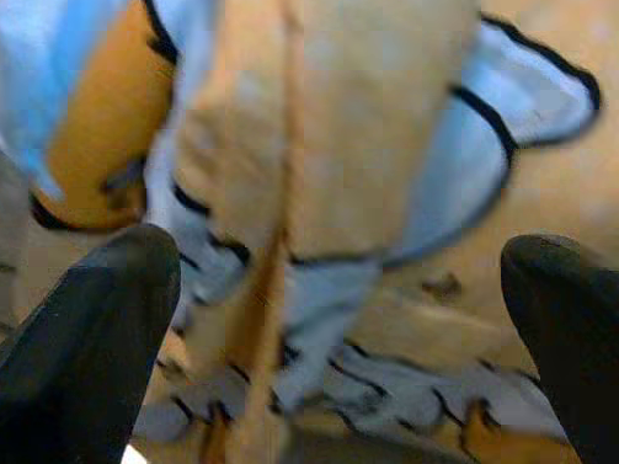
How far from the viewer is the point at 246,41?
18.5 centimetres

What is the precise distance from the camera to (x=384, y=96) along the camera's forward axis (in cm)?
19.3

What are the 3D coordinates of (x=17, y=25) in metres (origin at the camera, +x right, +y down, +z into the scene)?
(-0.157, -0.111, 0.256)

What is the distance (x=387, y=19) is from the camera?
189mm

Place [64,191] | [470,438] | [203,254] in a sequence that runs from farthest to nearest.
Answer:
[470,438] → [64,191] → [203,254]

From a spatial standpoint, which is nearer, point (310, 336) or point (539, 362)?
point (539, 362)

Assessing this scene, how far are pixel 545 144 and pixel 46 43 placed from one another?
0.25 metres

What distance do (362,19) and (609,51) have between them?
0.12 m

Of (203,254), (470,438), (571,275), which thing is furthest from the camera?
(470,438)

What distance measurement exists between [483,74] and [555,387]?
170 mm

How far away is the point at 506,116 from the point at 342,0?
94mm

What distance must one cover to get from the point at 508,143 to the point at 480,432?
0.24m

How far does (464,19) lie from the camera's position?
8.14 inches

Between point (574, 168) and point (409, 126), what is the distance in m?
0.08

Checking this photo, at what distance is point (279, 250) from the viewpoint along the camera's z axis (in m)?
0.21

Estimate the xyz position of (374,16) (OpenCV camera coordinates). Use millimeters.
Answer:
(25, -84, 188)

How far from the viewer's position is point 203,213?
7.79 inches

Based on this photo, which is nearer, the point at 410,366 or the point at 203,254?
the point at 203,254

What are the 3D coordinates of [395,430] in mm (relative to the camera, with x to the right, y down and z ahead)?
(66, 153, 394)

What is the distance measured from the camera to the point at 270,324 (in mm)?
232

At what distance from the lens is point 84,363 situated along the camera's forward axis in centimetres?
6.2

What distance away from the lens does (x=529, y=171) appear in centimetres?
22.7

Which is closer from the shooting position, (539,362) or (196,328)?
(539,362)
